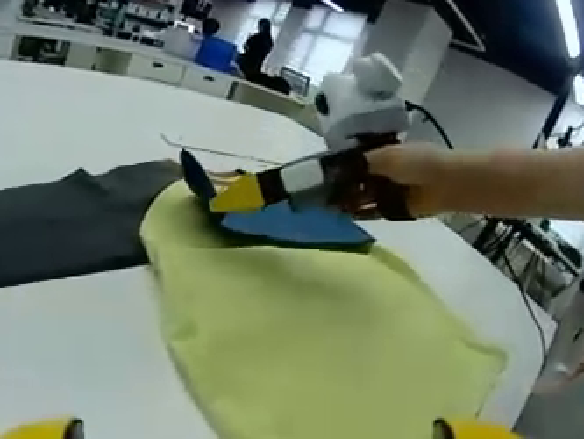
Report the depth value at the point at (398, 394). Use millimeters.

Estimated at 253 millimeters.

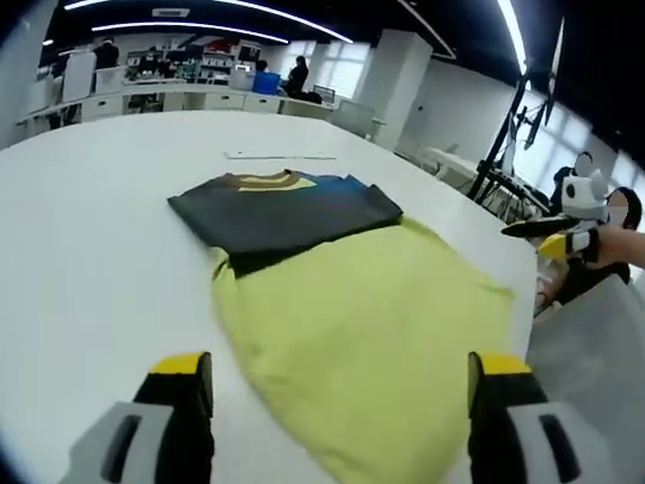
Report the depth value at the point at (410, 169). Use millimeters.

Estimated at 816 millimeters.

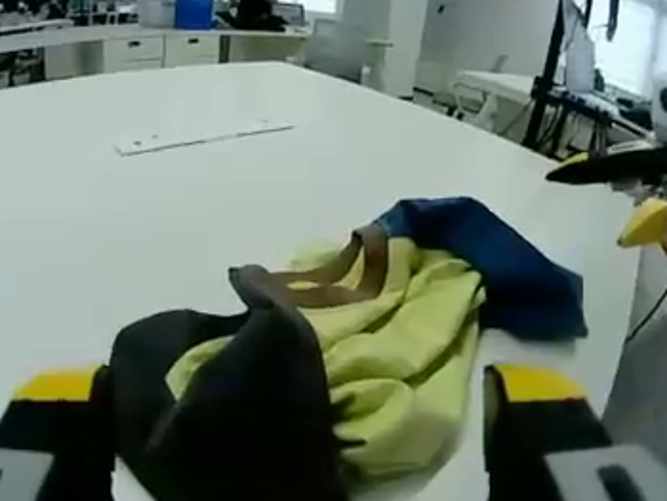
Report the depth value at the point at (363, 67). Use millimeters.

Estimated at 2807 millimeters.

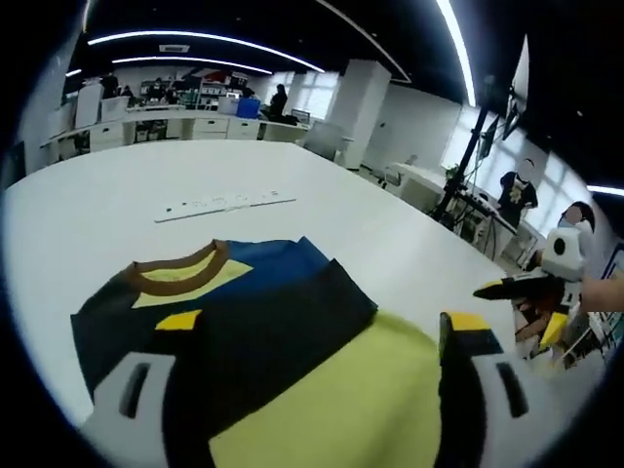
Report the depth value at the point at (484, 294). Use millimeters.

Estimated at 207 millimeters.

